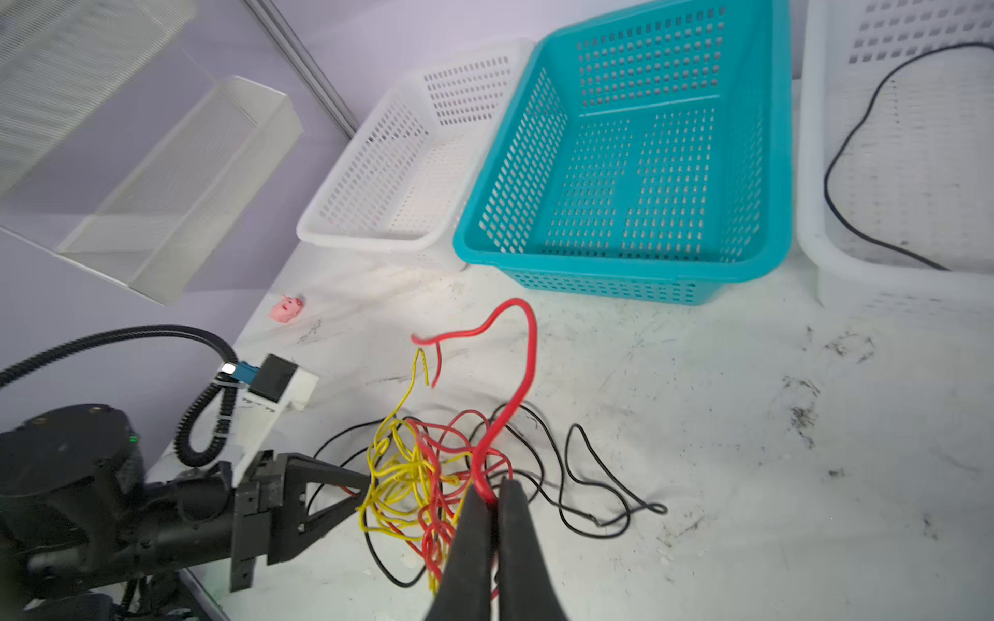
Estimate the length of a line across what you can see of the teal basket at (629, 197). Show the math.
Real size ≈ 26.1 cm
Edges: (489, 152), (790, 152)
Size in the image = 790 - 489 = 301 px
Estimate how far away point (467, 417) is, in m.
0.362
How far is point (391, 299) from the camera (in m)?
0.495
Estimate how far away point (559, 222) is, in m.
0.436
